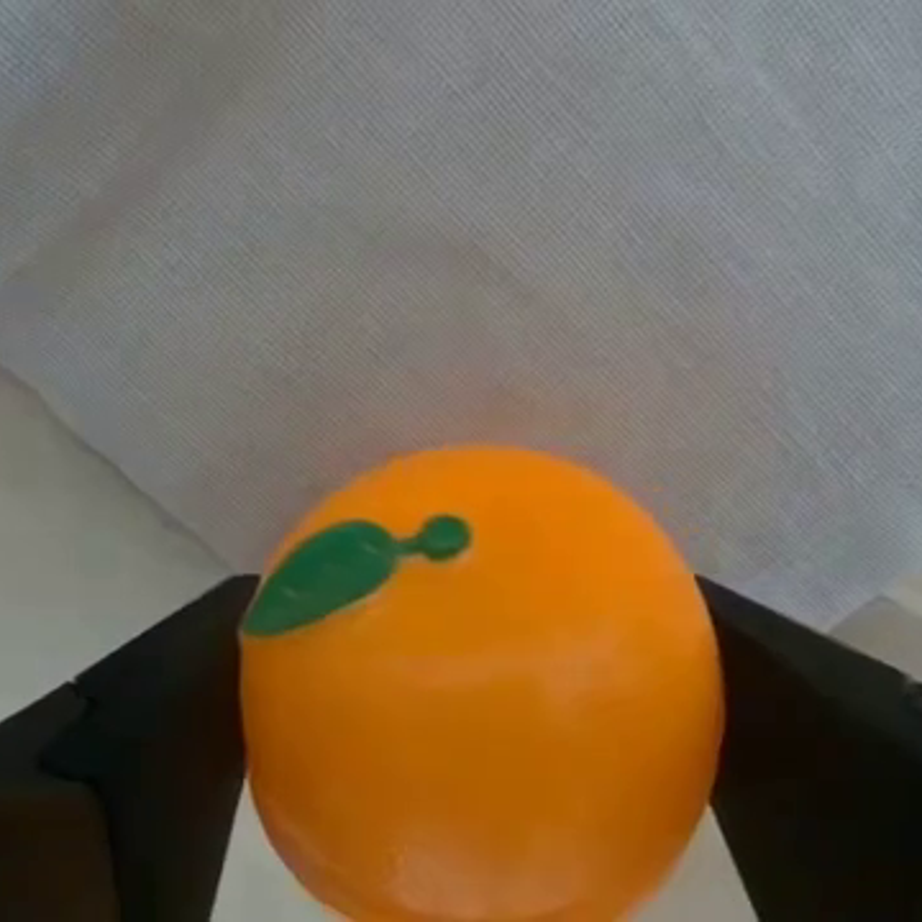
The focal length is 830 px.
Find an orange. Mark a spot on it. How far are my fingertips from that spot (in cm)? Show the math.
Where the fingertips would meet: pixel (480, 607), depth ≈ 10.9 cm
Orange: pixel (485, 713), depth ≈ 7.4 cm
Forward = object depth − fingertip depth = 7.4 − 10.9 = -3.5 cm
Right of the fingertips ≈ -0.3 cm
Down from the fingertips ≈ 0.3 cm
Distance = √(forward² + right² + down²) = √((-3.5)² + (-0.3)² + 0.3²) = 3.5 cm
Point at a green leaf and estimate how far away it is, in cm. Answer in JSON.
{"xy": [336, 567], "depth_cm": 8.1}
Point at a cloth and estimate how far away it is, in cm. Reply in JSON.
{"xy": [774, 252], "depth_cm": 10.2}
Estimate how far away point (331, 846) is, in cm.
7.7
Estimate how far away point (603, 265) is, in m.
0.102
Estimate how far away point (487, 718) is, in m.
0.074
